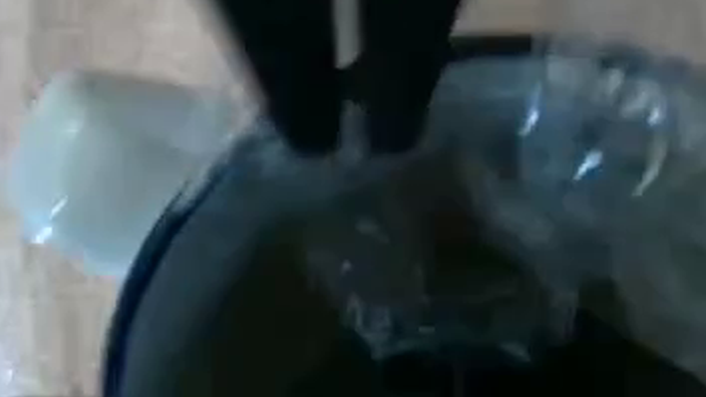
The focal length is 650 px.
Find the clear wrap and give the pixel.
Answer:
[641,176]

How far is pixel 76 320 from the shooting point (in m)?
0.18

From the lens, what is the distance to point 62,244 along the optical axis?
17.6cm

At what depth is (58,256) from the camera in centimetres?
18.0

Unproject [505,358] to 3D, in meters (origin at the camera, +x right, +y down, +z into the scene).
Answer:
(0.017, 0.018, 0.073)

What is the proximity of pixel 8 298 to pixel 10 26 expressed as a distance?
0.239ft

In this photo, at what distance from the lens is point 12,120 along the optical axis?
0.18 m

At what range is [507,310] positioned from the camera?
77 mm

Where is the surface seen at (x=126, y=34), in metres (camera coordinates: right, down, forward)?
(-0.058, -0.042, 0.169)

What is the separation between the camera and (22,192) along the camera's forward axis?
7.00 inches

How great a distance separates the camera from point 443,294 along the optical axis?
8.1cm

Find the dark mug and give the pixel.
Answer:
(196,304)

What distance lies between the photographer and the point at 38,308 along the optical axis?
0.18 m
